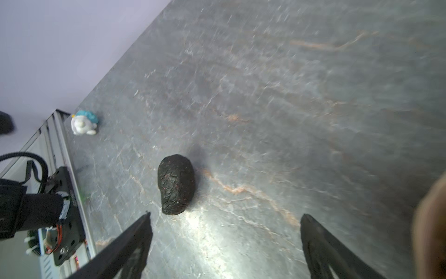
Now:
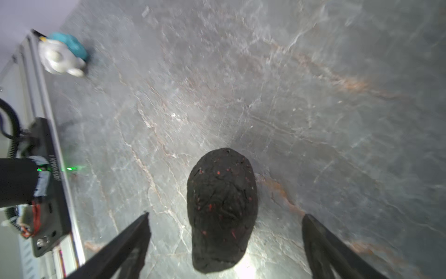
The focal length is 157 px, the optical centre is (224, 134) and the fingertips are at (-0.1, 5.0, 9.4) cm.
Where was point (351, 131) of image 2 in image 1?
[233, 138]
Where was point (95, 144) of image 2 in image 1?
[104, 175]
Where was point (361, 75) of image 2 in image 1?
[236, 113]
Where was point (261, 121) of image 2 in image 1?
[197, 141]
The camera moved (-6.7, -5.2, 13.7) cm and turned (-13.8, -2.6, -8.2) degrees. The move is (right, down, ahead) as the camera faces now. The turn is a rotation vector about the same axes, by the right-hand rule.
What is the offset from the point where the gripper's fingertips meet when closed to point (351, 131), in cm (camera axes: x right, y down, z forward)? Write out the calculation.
Match in image 1: (233, 138)
Lens distortion: small
With the camera's turn undone = (233, 138) rotated by (13.8, 2.6, 8.2) degrees = (243, 102)
Shift in x = 243 - 351 = -108 px
Pixels from centre = 243 - 224 = 19 px
Depth = (focal length * move right - pixels from centre * move ahead) / shift = (157 * (-6.7) - 19 * 13.7) / (-108) = (-1051.9 - 260.3) / (-108) = -1312.2 / (-108) = 12.2 cm
Right of the camera = (x - centre x) * depth / focal length = (351 - 224) * 12.2 / 157 = 9.9 cm
Down from the camera = (y - centre y) * depth / focal length = (131 - 134) * 12.2 / 157 = -0.2 cm
Offset = (right, down, depth) - fingertips = (9.9, -0.2, 12.2) - (-0.1, 5.0, 9.4) = (10.0, -5.2, 2.8) cm
Would the fingertips close on that exact spot? no
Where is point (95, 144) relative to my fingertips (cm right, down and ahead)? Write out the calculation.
Match in image 1: (104, 175)
Lens distortion: small, but non-square pixels can throw off triangulation
Estimated depth ~ 22.4 cm
Right of the camera = (x - centre x) * depth / focal length = (95 - 224) * 22.4 / 157 = -18.4 cm
Down from the camera = (y - centre y) * depth / focal length = (144 - 134) * 22.4 / 157 = 1.4 cm
Offset = (right, down, depth) - fingertips = (-18.4, 1.4, 22.4) - (-0.1, 5.0, 9.4) = (-18.3, -3.6, 13.0) cm
Would the fingertips close on that exact spot? no
